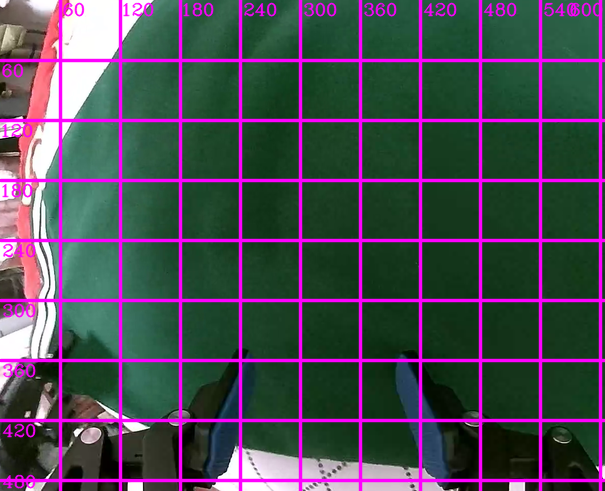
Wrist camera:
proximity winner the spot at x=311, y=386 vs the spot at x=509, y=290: the spot at x=509, y=290
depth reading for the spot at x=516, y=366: 9 cm
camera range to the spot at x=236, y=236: 13 cm
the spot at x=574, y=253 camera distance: 8 cm
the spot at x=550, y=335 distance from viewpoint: 8 cm
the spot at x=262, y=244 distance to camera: 13 cm
